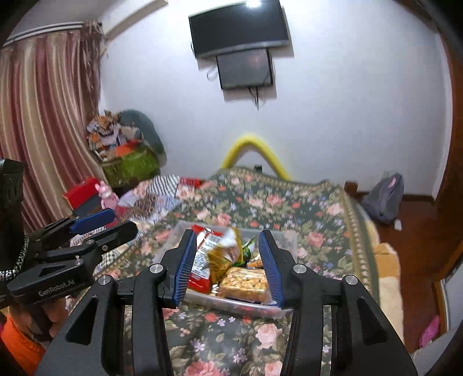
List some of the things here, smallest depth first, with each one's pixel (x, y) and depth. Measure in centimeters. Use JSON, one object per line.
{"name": "red snack bag", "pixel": [200, 280], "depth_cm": 25.6}
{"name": "green snack bag", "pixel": [248, 248], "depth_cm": 32.4}
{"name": "clear plastic bin", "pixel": [287, 240], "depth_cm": 32.6}
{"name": "red box", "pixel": [80, 193], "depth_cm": 86.3}
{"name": "yellow foam tube", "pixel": [249, 139], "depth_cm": 139.5}
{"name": "green bag", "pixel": [141, 164], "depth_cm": 157.7}

